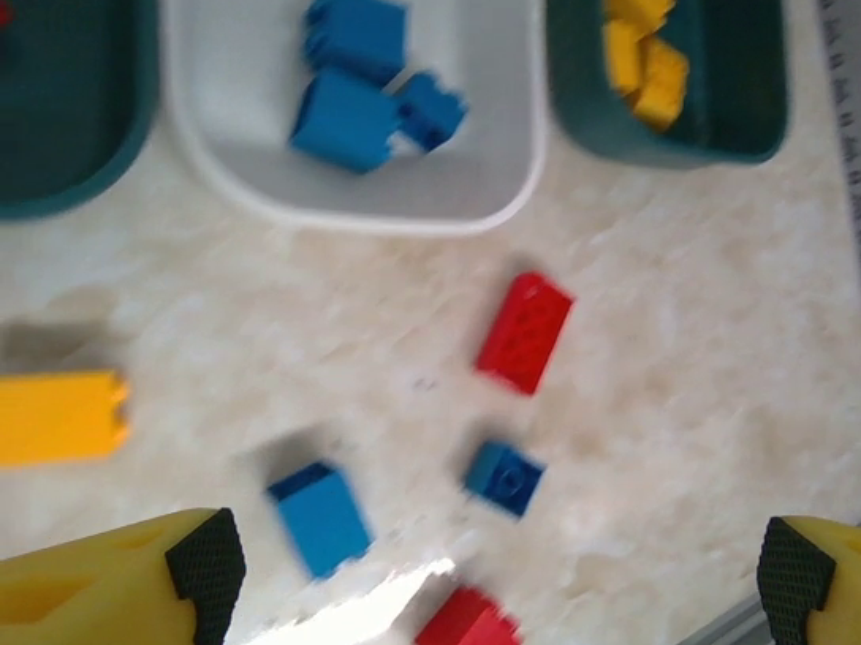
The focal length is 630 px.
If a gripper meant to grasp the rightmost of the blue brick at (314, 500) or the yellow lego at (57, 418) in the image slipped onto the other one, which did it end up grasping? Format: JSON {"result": "the yellow lego"}
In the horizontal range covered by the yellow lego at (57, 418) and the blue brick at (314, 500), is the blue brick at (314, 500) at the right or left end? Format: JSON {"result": "right"}
